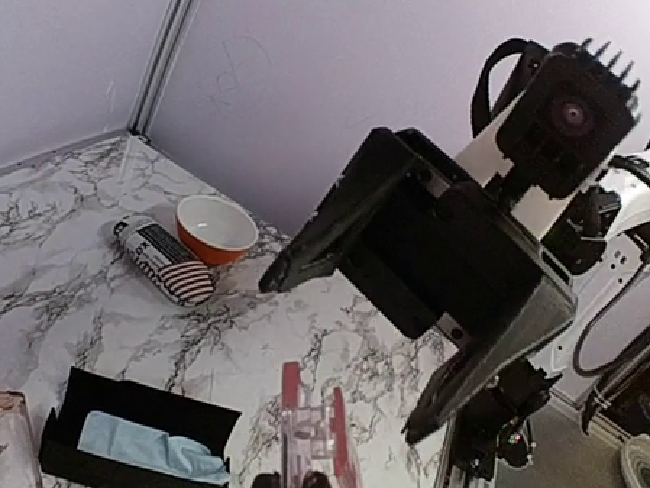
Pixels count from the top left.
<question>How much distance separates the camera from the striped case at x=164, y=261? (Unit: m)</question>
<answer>0.564 meters</answer>
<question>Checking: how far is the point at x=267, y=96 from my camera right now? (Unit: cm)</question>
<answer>80.8 centimeters</answer>
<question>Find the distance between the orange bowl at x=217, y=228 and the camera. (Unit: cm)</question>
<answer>69.0 centimeters</answer>
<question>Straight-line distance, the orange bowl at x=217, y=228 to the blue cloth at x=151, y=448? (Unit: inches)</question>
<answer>14.2 inches</answer>
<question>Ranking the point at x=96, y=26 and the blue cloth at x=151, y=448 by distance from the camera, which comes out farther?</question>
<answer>The point at x=96, y=26</answer>
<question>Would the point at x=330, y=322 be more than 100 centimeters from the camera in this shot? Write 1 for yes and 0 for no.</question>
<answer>0</answer>
